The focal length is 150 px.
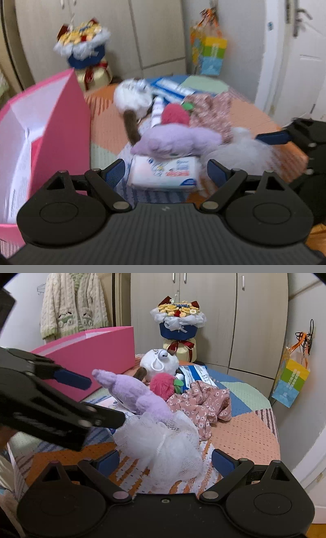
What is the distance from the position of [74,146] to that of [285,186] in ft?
0.704

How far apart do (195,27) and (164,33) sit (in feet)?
0.905

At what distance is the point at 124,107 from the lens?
0.788 ft

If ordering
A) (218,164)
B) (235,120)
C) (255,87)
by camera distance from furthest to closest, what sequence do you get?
(255,87) → (235,120) → (218,164)

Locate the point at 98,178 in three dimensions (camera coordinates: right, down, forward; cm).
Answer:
(-4.1, 3.3, 8.5)

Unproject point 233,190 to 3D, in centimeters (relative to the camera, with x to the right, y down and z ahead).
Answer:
(3.6, 3.4, 6.9)

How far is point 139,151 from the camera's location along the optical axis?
0.195 m

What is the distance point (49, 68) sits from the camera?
0.666 metres

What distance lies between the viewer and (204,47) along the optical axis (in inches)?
23.94

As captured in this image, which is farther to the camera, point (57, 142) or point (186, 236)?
point (57, 142)

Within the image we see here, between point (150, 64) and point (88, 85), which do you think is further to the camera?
point (150, 64)

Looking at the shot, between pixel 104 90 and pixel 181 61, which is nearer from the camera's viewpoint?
pixel 104 90

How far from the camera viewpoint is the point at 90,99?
378 millimetres

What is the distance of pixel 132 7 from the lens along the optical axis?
685mm

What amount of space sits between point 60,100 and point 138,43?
840mm

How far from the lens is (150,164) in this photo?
0.184m

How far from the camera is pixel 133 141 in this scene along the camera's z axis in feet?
0.744

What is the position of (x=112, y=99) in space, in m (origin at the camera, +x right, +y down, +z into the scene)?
(-0.131, -0.065, 0.363)

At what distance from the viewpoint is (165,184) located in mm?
163

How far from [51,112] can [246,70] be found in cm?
69.1

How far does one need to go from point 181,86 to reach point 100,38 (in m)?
0.445

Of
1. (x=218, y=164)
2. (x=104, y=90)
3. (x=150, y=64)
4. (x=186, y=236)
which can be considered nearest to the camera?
(x=186, y=236)
